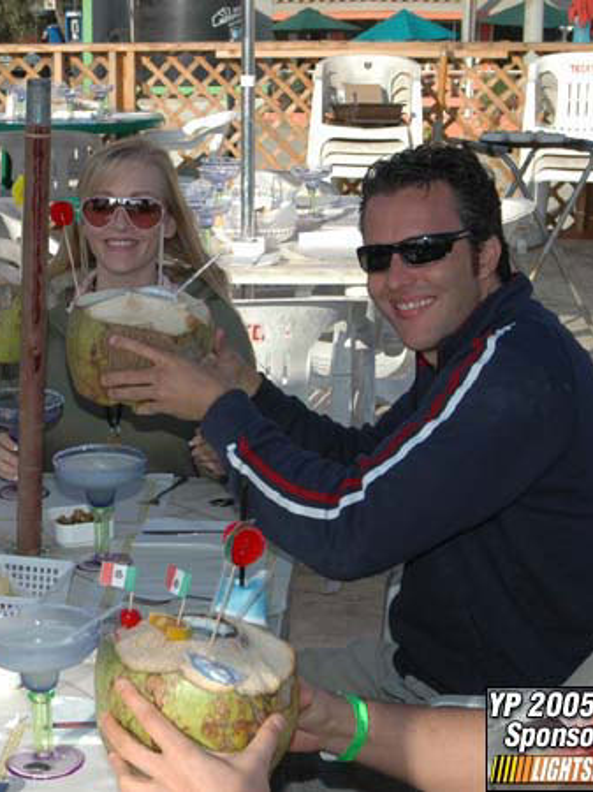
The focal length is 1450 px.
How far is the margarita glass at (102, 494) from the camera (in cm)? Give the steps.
Edges: (99, 444), (99, 564)
Real span ≈ 19.9 cm
Apparent span = 564 - 444 = 120 px
Depth = focal length * real span / apparent span = 1450 * 19.9 / 120 = 240.5 cm
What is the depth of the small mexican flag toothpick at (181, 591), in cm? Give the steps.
Edges: (185, 570), (178, 621)
Real span ≈ 6.1 cm
Apparent span = sqrt((185 - 178)^2 + (621 - 570)^2) = 51 px
Depth = focal length * real span / apparent span = 1450 * 6.1 / 51 = 173.4 cm
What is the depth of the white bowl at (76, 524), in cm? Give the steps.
Edges: (46, 521), (114, 514)
Real span ≈ 11.6 cm
Apparent span = sqrt((114 - 46)^2 + (521 - 514)^2) = 68 px
Depth = focal length * real span / apparent span = 1450 * 11.6 / 68 = 247.4 cm
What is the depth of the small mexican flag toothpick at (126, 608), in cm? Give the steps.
Edges: (114, 560), (125, 628)
Real span ≈ 8.8 cm
Apparent span = sqrt((125 - 114)^2 + (628 - 560)^2) = 69 px
Depth = focal length * real span / apparent span = 1450 * 8.8 / 69 = 184.9 cm
